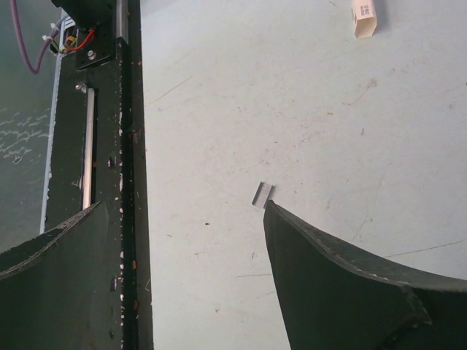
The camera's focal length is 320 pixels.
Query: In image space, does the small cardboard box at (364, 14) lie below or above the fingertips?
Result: above
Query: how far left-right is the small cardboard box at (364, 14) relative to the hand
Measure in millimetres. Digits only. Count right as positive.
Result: +184
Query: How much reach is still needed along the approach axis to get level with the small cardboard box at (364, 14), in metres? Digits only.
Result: 0.250
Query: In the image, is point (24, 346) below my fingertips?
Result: yes
